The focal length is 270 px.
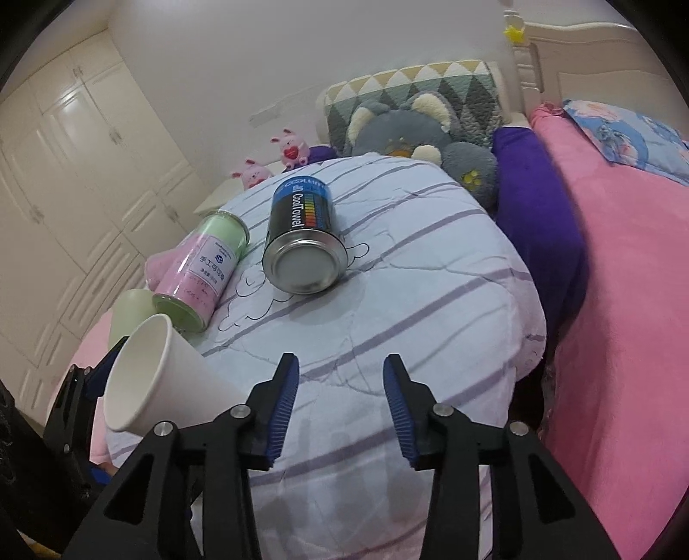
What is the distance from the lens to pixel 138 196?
4.694 feet

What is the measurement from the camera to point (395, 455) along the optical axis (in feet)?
0.382

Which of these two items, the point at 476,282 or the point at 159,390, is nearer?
the point at 159,390

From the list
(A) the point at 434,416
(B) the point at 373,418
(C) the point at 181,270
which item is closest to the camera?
(A) the point at 434,416

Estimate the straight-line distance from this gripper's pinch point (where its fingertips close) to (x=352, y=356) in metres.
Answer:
0.037

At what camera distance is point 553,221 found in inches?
13.12

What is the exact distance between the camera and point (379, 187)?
0.283m

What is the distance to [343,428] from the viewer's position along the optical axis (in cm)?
13.5

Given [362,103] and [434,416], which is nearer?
[434,416]

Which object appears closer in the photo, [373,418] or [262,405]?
[262,405]

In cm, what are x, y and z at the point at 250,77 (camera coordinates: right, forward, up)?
(-45.5, 96.2, 111.5)

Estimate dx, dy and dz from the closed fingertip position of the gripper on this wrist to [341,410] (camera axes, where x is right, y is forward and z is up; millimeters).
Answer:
(0, 14, -30)

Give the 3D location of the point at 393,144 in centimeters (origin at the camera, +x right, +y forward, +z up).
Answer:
(16.7, 71.6, 46.5)

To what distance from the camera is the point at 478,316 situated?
14.7 centimetres

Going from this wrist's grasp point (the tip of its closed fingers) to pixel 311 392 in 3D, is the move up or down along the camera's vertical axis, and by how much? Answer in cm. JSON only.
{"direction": "down", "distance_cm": 2.5}

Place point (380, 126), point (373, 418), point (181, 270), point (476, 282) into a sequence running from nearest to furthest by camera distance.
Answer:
point (373, 418) → point (476, 282) → point (181, 270) → point (380, 126)

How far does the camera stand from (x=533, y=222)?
359 mm

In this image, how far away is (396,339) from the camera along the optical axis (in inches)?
6.29

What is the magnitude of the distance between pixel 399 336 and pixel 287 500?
12.1 cm

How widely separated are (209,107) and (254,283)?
1.645m

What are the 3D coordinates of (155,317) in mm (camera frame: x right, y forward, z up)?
(-105, 125, -13)

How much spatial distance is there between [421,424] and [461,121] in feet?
2.934

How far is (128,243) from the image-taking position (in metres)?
1.438

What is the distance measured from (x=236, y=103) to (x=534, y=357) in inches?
65.72

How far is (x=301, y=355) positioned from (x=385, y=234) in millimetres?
124

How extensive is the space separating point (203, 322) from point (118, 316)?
10.4 centimetres

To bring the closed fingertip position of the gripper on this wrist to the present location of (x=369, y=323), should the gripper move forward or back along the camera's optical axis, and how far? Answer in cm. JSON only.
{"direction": "forward", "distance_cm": 4.7}
